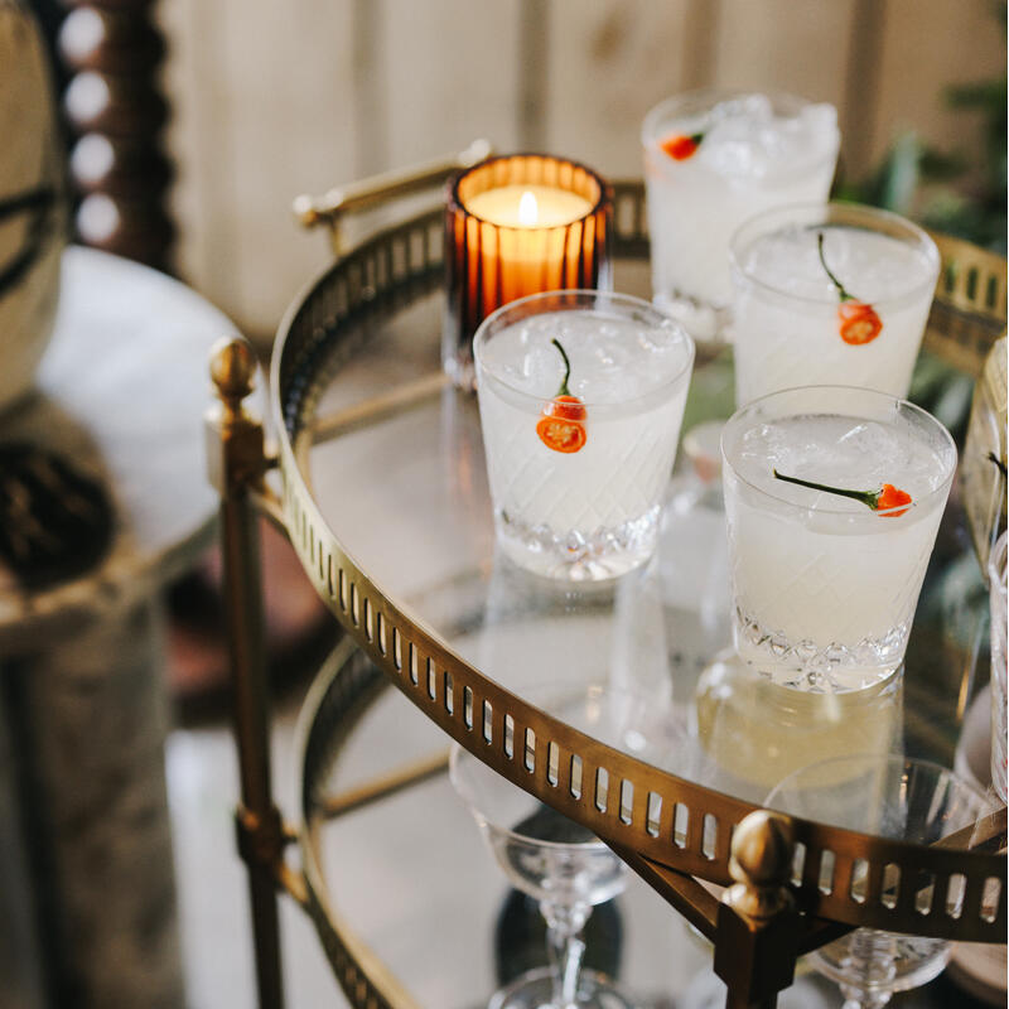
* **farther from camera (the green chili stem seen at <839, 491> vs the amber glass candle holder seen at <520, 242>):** amber glass candle holder
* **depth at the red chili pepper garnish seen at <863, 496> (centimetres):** 82.1
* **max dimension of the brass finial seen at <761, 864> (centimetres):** 3.6
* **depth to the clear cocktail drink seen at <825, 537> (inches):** 32.7
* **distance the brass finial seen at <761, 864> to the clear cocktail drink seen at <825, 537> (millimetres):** 140
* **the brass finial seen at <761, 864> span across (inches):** 0.8
